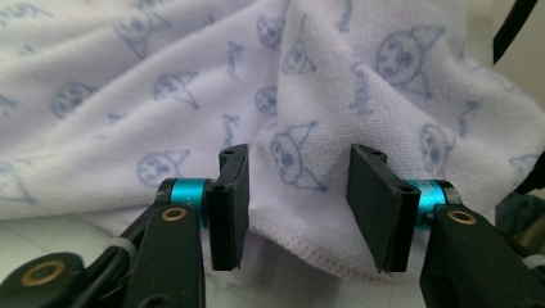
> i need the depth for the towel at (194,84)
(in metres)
It's roughly 0.146 metres from the lens.
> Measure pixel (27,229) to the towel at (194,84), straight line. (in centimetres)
Roughly 9.7 centimetres in a straight line.
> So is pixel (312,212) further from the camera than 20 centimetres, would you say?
No
